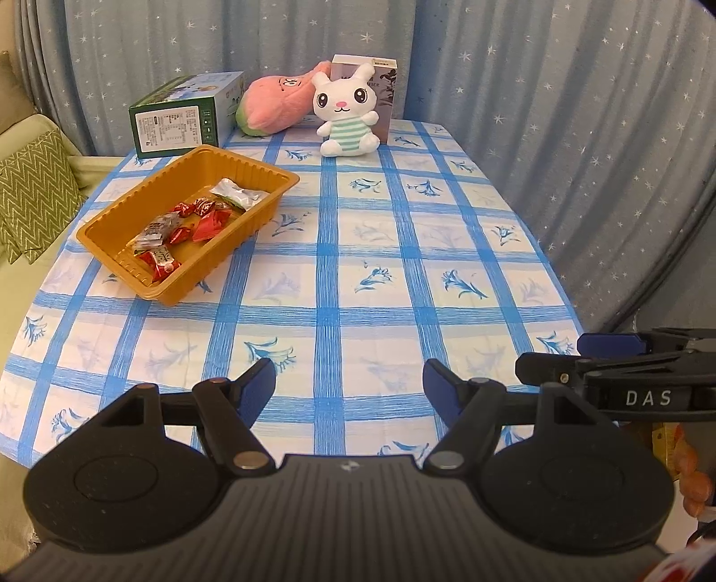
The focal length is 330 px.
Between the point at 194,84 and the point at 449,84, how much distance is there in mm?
656

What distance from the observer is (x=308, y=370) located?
13.10 inches

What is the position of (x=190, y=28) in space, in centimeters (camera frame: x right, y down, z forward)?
(-46.7, -74.9, 68.2)

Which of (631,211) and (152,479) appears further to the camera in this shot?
(631,211)

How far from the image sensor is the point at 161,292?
0.992 ft

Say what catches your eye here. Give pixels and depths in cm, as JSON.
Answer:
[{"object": "blue checked cloth", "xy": [403, 251], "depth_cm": 46.7}, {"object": "green box", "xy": [188, 114], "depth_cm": 55.2}, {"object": "small carton", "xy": [385, 85], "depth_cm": 59.8}, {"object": "orange plastic tray", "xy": [112, 224], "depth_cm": 39.2}, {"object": "white bunny plush", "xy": [347, 112], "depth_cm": 57.3}, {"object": "pink plush", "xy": [278, 101], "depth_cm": 61.9}]

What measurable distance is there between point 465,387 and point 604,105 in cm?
105.3

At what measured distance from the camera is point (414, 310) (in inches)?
15.63

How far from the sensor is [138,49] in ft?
2.463

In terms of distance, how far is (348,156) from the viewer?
25.07 inches

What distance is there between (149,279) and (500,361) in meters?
0.454

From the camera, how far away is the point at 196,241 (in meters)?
0.438

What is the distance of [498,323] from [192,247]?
42.4 cm

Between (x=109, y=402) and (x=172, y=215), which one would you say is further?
(x=172, y=215)

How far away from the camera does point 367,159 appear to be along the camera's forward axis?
63.8 centimetres

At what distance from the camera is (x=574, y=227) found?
3.192 ft

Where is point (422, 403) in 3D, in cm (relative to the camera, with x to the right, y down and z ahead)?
(7.3, 12.1, 31.7)

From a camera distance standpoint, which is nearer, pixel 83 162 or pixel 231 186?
pixel 231 186
